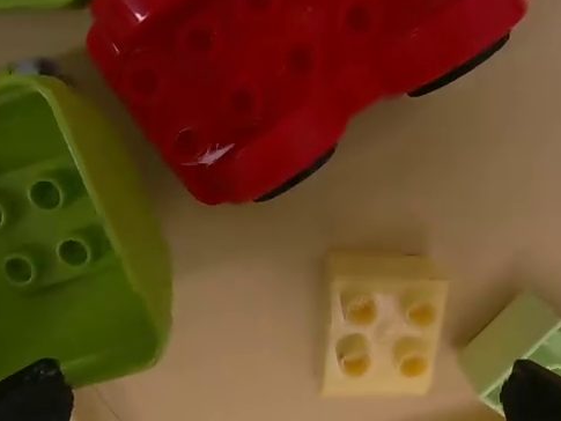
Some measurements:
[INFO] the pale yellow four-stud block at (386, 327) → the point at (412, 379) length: 18 mm
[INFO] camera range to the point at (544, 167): 134 mm
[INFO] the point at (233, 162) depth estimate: 105 mm
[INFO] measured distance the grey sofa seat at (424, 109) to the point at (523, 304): not in view
